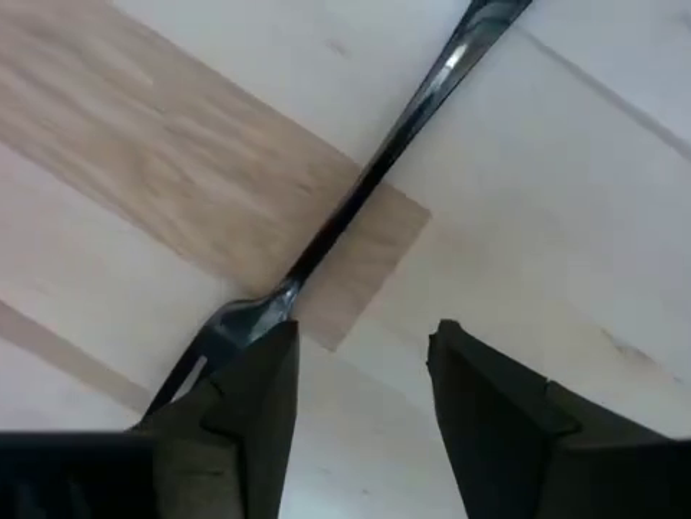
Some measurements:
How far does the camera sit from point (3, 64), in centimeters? 11.3 cm
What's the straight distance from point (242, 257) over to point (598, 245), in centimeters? 8.6 cm
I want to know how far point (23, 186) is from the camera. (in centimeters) 12.2 cm
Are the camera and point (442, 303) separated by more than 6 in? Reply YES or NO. NO
